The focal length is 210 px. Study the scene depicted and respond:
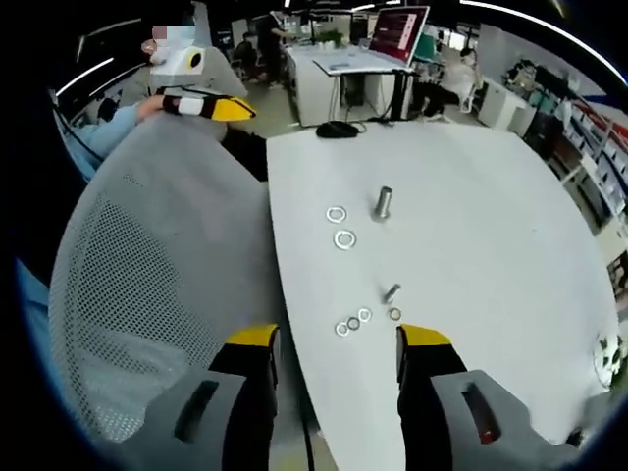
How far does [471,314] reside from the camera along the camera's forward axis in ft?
0.833

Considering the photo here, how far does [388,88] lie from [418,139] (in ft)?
6.086

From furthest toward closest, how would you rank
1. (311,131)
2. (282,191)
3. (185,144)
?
(311,131) > (282,191) > (185,144)

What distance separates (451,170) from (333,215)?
0.338 meters

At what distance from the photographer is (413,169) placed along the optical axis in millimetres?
435

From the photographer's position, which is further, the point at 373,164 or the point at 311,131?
the point at 311,131

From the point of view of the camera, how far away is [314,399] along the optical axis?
20.4cm

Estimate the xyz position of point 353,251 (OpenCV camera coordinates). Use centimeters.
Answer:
(3.9, 2.4, 32.2)

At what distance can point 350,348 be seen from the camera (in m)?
0.243

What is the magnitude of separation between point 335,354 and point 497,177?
2.025ft

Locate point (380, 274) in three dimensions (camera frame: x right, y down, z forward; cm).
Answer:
(7.7, 5.7, 30.0)

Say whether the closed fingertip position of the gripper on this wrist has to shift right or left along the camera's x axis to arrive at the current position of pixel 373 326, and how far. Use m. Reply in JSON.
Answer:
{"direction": "right", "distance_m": 0.049}

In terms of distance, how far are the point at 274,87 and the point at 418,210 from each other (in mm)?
4201

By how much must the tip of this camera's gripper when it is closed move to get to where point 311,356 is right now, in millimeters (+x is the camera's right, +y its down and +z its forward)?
(-33, 102, 111)

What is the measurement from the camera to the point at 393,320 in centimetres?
26.1

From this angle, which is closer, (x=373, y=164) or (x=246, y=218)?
(x=246, y=218)

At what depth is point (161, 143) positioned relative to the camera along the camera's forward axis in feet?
0.597

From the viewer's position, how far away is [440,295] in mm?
276

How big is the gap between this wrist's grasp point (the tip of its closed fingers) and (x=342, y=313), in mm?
151

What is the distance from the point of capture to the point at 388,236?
13.19 inches

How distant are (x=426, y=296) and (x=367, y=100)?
2609mm

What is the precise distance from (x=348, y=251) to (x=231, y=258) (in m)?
0.177

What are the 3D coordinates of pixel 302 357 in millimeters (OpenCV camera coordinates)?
(-34, 160, 237)

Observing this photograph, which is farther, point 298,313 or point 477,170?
point 477,170

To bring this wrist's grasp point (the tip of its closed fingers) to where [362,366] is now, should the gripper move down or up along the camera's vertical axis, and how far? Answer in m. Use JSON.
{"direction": "down", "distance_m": 0.114}

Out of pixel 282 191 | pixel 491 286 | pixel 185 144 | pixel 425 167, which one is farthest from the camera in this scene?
pixel 425 167

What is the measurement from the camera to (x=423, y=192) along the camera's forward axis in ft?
1.287
